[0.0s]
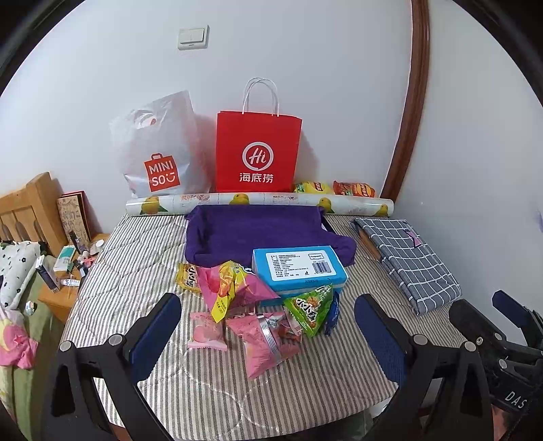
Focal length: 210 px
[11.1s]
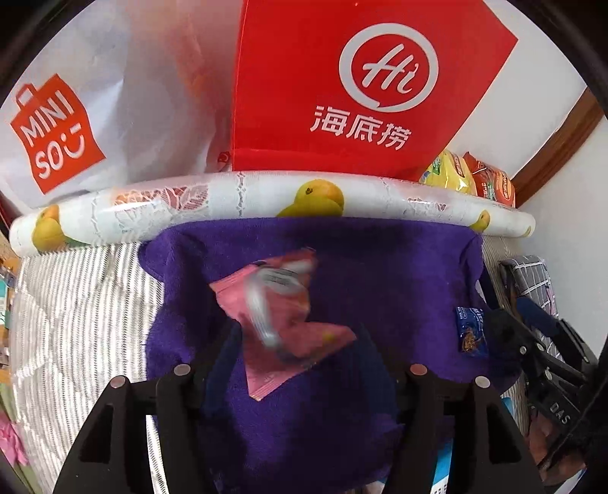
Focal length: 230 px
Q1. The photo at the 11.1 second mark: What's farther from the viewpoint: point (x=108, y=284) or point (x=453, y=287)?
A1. point (x=453, y=287)

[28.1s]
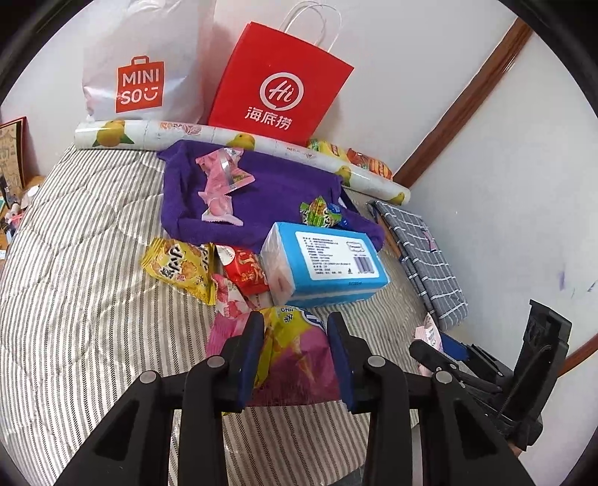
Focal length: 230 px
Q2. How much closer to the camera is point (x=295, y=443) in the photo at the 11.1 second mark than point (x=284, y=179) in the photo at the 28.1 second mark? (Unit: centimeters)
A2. 30.2 centimetres

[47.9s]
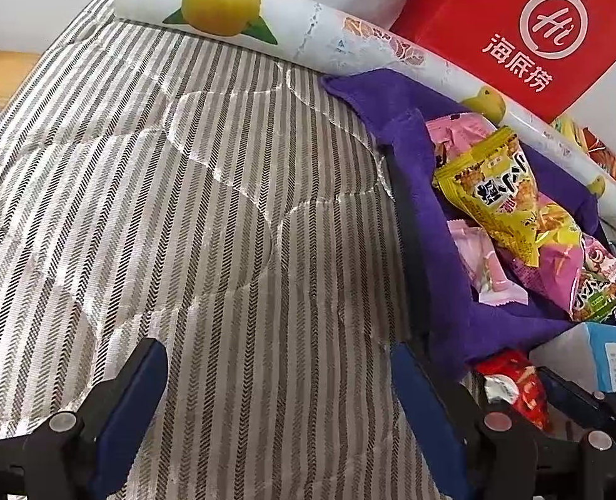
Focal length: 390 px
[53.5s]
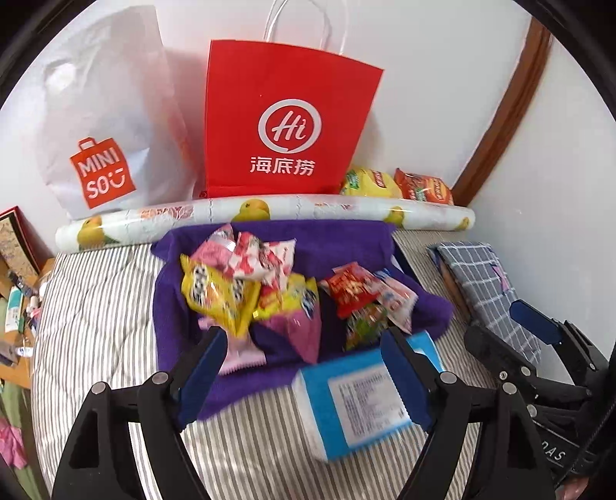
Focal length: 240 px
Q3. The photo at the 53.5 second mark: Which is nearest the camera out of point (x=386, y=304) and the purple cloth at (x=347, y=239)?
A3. point (x=386, y=304)

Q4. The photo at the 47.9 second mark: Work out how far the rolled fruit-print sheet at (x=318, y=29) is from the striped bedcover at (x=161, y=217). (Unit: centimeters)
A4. 18.5 centimetres

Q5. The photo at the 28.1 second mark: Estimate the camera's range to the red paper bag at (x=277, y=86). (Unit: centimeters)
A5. 34.1 centimetres

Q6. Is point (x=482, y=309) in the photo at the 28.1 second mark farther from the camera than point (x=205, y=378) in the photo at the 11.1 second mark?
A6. yes

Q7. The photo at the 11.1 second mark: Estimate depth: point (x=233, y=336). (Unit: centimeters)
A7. 9.9 centimetres

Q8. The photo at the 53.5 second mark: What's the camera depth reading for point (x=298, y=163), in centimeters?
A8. 33.1 centimetres

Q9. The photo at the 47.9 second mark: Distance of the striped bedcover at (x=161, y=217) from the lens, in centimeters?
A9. 17.9 centimetres

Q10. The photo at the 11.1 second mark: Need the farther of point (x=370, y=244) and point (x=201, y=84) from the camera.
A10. point (x=370, y=244)

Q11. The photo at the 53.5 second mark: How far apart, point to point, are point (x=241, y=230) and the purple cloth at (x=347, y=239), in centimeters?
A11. 16.2 centimetres

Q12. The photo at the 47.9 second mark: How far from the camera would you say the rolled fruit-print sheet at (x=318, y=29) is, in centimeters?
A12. 25.3 centimetres

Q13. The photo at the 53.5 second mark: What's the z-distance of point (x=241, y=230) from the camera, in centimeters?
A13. 31.4 centimetres

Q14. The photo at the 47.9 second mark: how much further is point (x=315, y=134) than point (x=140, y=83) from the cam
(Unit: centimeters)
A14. 4.4 centimetres

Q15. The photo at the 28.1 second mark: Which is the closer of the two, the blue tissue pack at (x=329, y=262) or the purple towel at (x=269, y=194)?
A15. the blue tissue pack

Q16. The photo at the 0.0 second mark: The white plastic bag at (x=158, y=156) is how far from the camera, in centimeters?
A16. 45.9 centimetres

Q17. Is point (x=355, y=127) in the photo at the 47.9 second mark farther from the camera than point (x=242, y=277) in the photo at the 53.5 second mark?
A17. yes

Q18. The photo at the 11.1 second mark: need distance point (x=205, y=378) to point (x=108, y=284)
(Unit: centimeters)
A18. 16.2 centimetres

